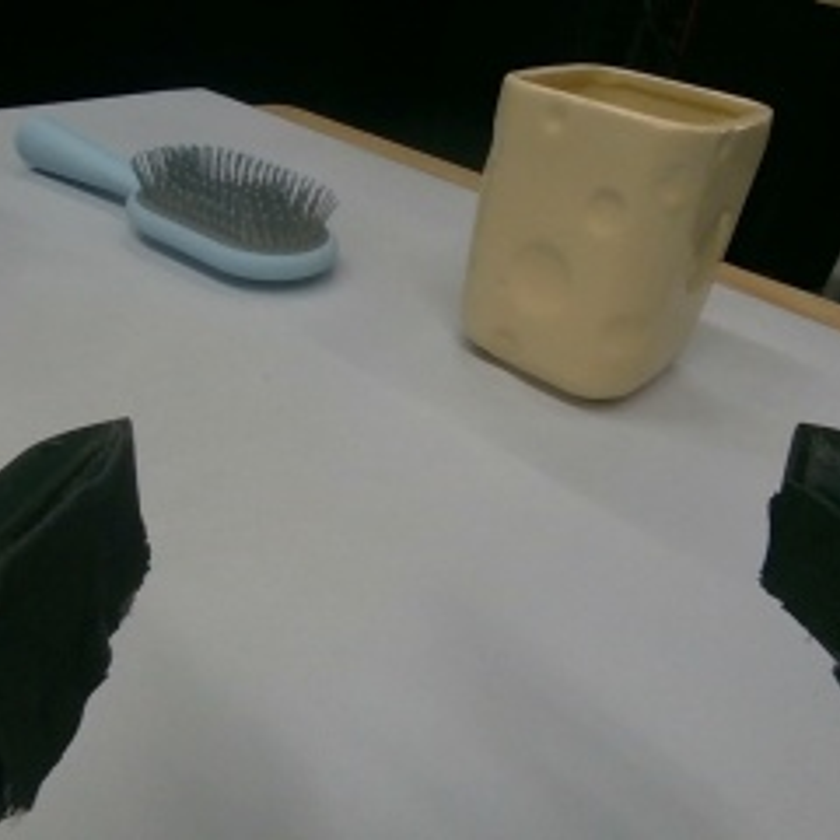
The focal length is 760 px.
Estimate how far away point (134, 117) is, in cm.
57.3
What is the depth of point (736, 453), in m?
0.29
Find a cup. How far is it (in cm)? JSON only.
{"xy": [628, 148], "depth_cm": 24.8}
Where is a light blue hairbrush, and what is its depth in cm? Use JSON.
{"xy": [222, 204], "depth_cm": 36.8}
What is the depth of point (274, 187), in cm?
38.0
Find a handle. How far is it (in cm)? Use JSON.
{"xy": [54, 148], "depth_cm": 43.3}
